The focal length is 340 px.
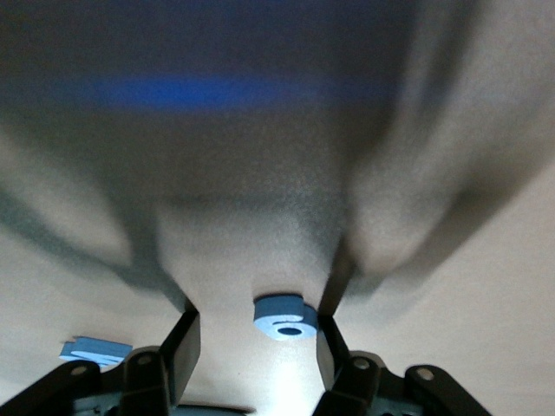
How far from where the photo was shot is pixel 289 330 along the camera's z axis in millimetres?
148

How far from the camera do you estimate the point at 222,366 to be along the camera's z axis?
243 mm

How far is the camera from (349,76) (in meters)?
0.06

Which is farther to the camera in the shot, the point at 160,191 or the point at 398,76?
the point at 160,191

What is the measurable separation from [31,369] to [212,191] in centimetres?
29.9

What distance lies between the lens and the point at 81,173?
0.252 feet

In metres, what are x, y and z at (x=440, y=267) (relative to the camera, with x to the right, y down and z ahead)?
(0.052, 0.018, 0.109)

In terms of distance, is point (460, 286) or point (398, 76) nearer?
point (398, 76)

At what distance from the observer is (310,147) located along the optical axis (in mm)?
69

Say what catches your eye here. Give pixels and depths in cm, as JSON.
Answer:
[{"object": "rounded blue letter", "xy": [285, 317], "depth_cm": 13.0}]

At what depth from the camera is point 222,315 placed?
152mm

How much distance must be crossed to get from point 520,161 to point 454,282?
0.06m

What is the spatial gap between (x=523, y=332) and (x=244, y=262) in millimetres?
144

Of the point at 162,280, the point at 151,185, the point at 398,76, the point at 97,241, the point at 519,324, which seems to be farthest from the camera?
the point at 519,324

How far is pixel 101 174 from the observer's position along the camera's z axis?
77 millimetres

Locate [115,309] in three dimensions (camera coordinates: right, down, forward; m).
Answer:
(-0.075, 0.045, 0.152)

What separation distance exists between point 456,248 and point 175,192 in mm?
81

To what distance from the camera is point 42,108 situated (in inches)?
2.45
